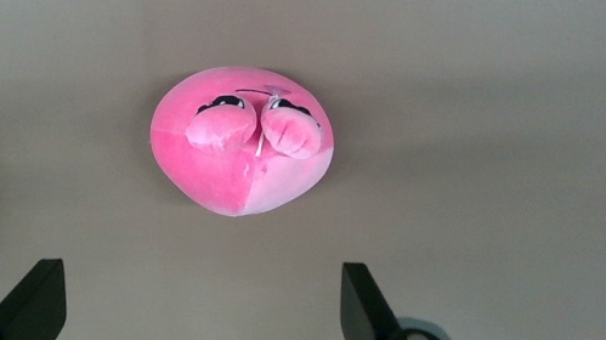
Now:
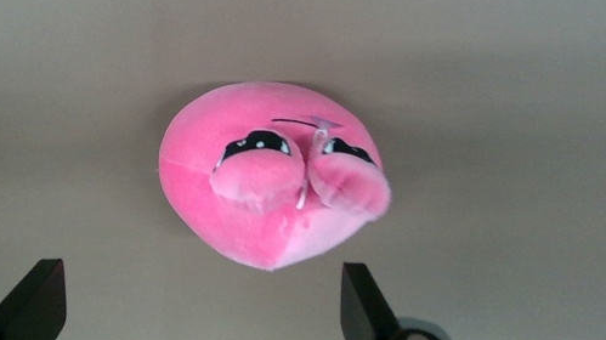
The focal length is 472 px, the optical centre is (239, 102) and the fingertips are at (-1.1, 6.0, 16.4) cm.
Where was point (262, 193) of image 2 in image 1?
[222, 134]
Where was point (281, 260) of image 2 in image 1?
[248, 202]
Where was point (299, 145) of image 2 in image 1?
[254, 105]
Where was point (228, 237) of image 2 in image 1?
[206, 186]
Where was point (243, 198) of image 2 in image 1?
[209, 140]
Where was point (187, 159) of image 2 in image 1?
[171, 126]
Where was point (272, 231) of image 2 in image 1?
[238, 176]
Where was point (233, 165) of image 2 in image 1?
[201, 117]
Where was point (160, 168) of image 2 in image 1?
[152, 138]
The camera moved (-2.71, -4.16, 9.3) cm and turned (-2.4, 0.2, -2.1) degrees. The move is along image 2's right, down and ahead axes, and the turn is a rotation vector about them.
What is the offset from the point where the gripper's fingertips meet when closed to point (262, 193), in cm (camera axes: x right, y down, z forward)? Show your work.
Same point in image 1: (222, 134)
Lens distortion: small
Corrected for the turn = (222, 134) rotated by (2.4, -0.2, 2.1) degrees = (220, 114)
Disparity in y = 114 − 193 = -79 px
Pixels from centre = 114 − 102 = 12 px
Depth = (focal length × move down − pixels from centre × move ahead) / disparity = (472 × (-4.16) − 12 × 9.3) / (-79) = (-1963.52 − 111.6) / (-79) = -2075.12 / (-79) = 26.3 cm
Right of the camera = (x − centre x) × depth / focal length = (262 − 239) × 26.3 / 472 = 1.3 cm
Down from the camera = (y − centre y) × depth / focal length = (193 − 102) × 26.3 / 472 = 5.1 cm
Offset = (right, down, depth) − fingertips = (1.3, 5.1, 26.3) − (-1.1, 6.0, 16.4) = (2.4, -0.9, 9.9) cm
Would the fingertips close on that exact spot? no
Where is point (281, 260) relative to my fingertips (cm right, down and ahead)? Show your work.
Same point in image 1: (248, 202)
Lens distortion: small
Corrected for the turn = (248, 202) rotated by (2.4, -0.2, 2.1) degrees = (243, 182)
Disparity in y = 182 − 260 = -78 px
Pixels from centre = 182 − 102 = 80 px
Depth = (focal length × move down − pixels from centre × move ahead) / disparity = (472 × (-4.16) − 80 × 9.3) / (-78) = (-1963.52 − 744) / (-78) = -2707.52 / (-78) = 34.7 cm
Right of the camera = (x − centre x) × depth / focal length = (281 − 239) × 34.7 / 472 = 3.1 cm
Down from the camera = (y − centre y) × depth / focal length = (260 − 102) × 34.7 / 472 = 11.6 cm
Offset = (right, down, depth) − fingertips = (3.1, 11.6, 34.7) − (-1.1, 6.0, 16.4) = (4.2, 5.6, 18.3) cm
Would the fingertips close on that exact spot? no
